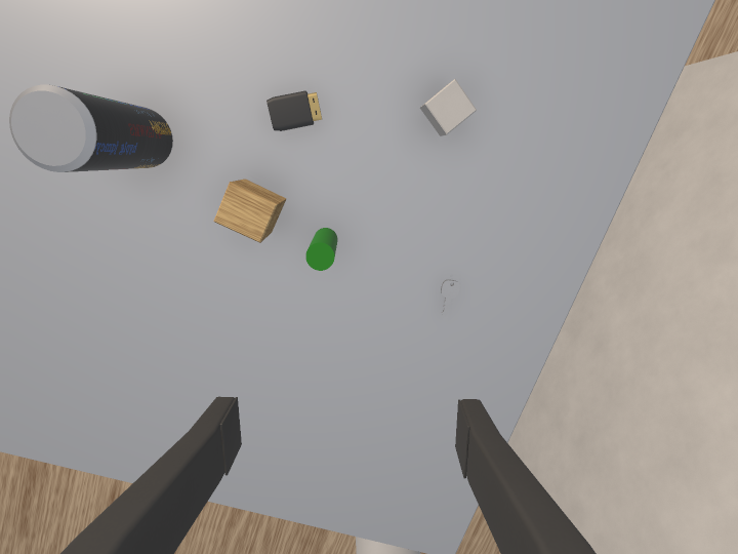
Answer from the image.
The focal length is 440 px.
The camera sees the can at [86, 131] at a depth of 0.278 meters.
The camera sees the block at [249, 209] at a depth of 0.369 meters.
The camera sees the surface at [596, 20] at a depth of 0.394 meters.
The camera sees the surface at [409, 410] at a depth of 0.490 meters.
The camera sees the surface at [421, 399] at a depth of 0.487 meters.
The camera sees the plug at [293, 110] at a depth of 0.393 meters.
